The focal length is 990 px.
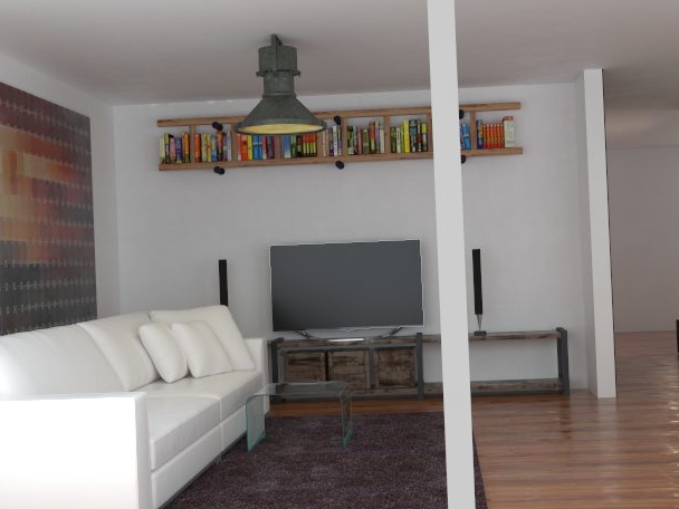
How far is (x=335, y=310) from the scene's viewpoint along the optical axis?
8034 mm

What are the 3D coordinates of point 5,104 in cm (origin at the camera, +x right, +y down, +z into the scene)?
(-210, -94, 631)

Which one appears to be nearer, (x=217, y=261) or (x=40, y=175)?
(x=40, y=175)

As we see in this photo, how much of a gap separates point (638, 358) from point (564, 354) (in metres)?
2.71

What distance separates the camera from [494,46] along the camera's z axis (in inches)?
258

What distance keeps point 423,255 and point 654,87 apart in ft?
8.19

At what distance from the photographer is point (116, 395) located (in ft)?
13.5

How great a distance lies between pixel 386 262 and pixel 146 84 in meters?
2.32

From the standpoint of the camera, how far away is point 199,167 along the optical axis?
819 cm

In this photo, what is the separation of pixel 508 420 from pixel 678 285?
7.59 meters

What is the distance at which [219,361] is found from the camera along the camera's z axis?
651 cm

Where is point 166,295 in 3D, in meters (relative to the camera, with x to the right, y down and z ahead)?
(-1.44, 0.34, 8.38)

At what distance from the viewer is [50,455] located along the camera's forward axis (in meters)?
4.08

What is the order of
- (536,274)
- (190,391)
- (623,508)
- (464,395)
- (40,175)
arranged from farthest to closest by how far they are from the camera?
(536,274) → (40,175) → (190,391) → (623,508) → (464,395)

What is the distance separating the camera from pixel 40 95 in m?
6.91

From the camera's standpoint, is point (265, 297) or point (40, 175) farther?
point (265, 297)

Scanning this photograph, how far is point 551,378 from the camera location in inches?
315

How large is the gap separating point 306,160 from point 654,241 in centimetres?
702

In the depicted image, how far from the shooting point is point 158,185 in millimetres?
8383

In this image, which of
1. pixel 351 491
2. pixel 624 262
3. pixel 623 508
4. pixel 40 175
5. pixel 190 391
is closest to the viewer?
pixel 623 508

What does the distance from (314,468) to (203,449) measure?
59 cm

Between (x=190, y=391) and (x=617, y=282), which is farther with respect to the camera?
(x=617, y=282)

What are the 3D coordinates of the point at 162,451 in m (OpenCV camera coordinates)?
(-0.78, 0.87, 4.41)
